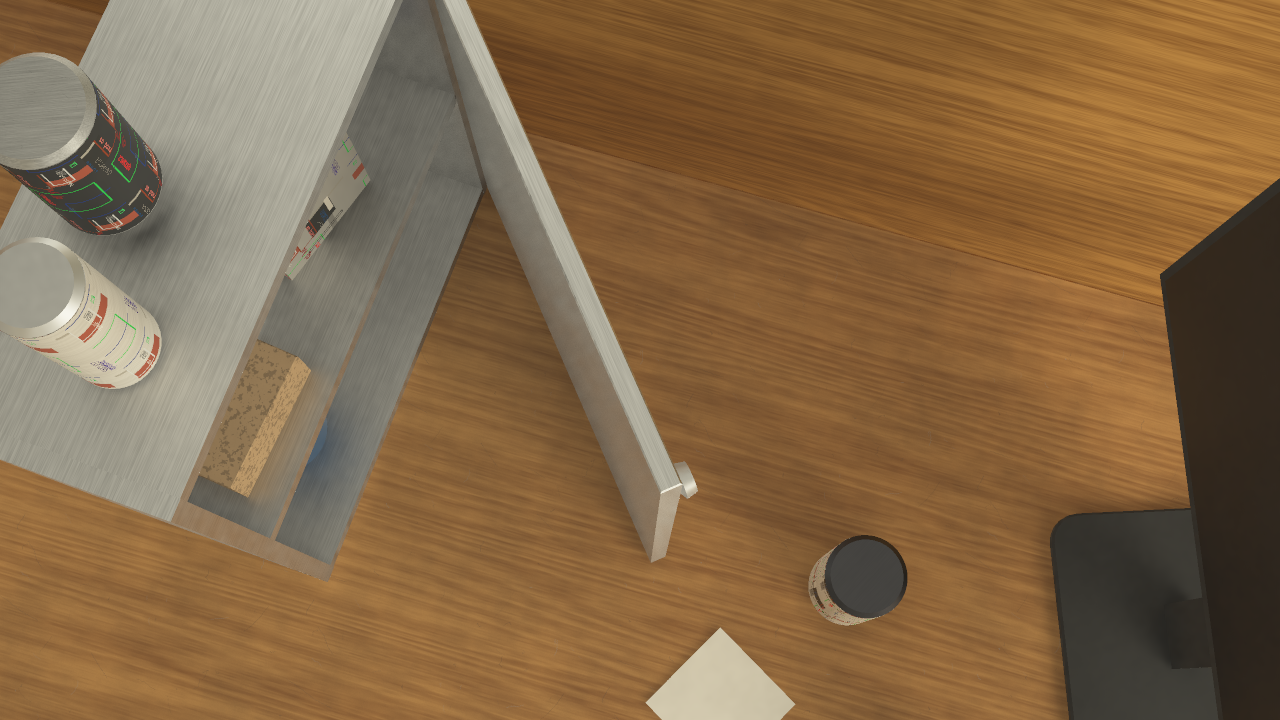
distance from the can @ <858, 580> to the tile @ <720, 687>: 0.18m
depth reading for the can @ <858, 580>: 1.18m
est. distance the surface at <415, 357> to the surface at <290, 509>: 0.17m
